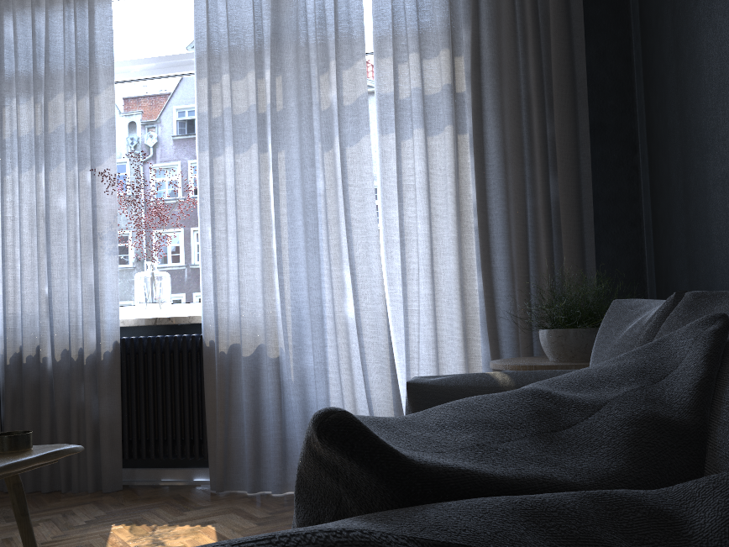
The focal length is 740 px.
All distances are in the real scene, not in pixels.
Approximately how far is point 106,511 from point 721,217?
269 cm

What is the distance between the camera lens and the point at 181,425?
11.9 ft

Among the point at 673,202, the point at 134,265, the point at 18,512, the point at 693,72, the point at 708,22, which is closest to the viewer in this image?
the point at 18,512

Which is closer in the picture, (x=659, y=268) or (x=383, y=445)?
(x=383, y=445)

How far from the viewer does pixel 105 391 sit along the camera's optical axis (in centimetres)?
362

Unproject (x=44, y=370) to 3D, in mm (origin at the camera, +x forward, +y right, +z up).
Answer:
(3685, -1572, -479)

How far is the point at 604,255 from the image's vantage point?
335 cm

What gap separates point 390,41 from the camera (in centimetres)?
344

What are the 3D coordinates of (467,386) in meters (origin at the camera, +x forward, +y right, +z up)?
(2.13, 0.30, -0.33)

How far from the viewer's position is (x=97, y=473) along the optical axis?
3.64 m

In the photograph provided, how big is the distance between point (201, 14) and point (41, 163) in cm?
109

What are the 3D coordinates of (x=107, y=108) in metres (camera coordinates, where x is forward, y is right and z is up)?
(3.74, -1.28, 0.82)

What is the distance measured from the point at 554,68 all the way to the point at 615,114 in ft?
1.26

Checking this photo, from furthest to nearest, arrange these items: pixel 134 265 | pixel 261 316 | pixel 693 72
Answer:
pixel 134 265, pixel 261 316, pixel 693 72

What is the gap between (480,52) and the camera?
3.31 m

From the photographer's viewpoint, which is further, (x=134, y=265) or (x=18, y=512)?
(x=134, y=265)

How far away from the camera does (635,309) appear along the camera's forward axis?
5.59 ft

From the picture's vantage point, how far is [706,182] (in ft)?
7.07

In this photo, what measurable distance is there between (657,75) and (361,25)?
1.36m

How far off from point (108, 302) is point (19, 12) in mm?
1556

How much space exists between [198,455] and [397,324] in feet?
3.79

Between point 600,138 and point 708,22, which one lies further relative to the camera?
point 600,138

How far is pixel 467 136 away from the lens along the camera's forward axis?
330 cm
